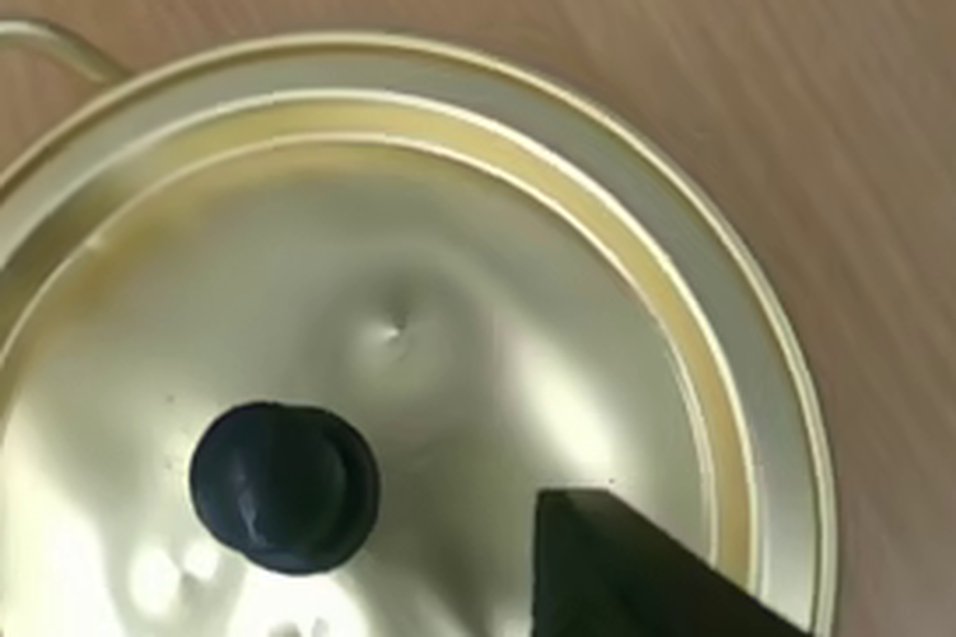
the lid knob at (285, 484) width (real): 1 inch.
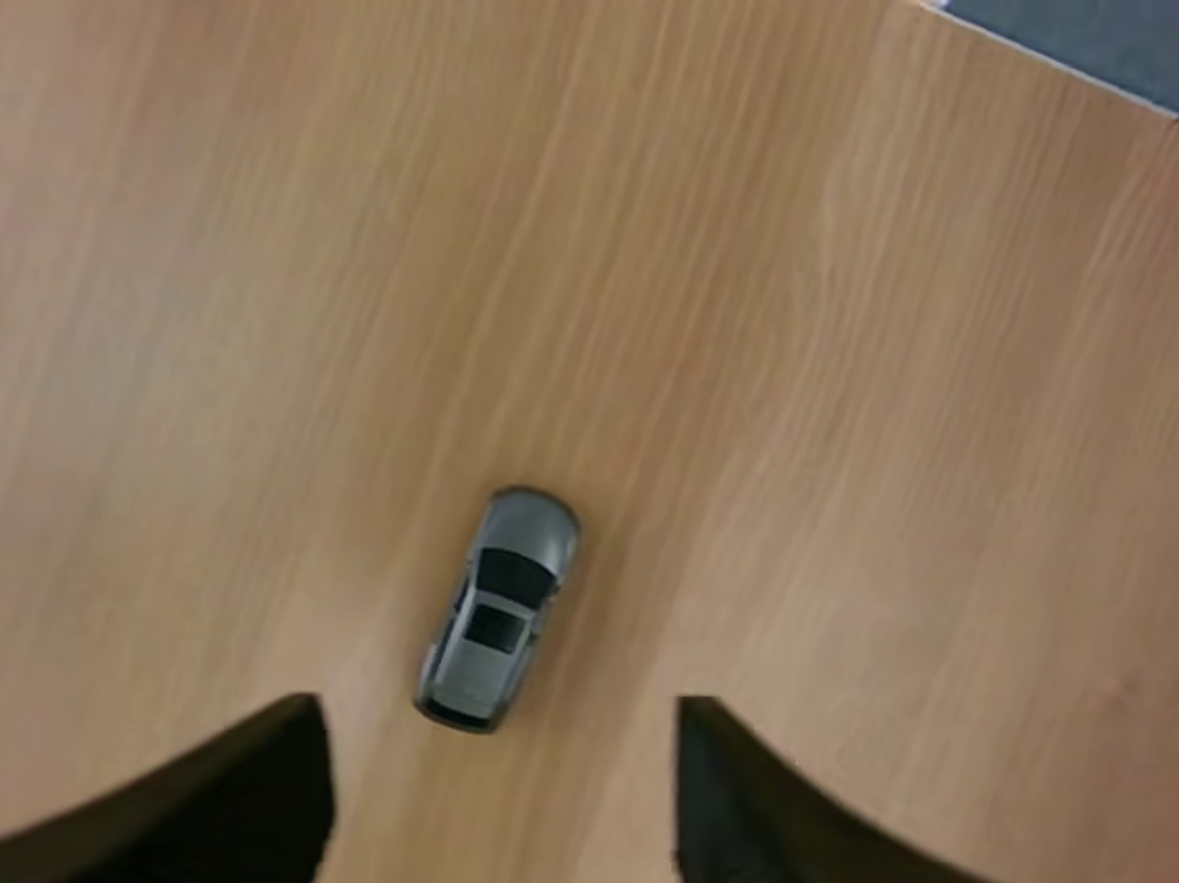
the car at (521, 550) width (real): 1 inch.
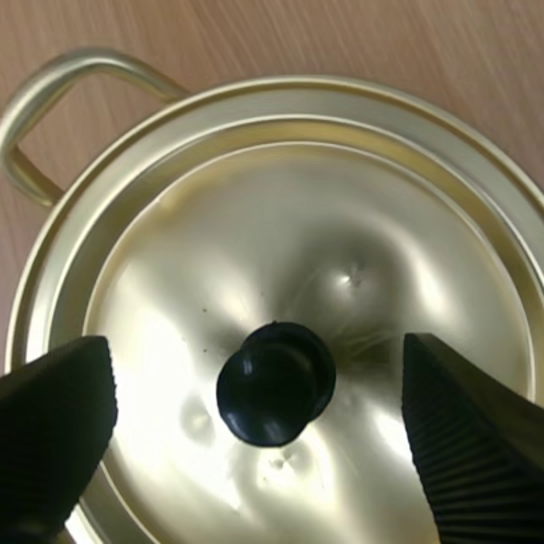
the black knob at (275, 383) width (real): 1 inch.
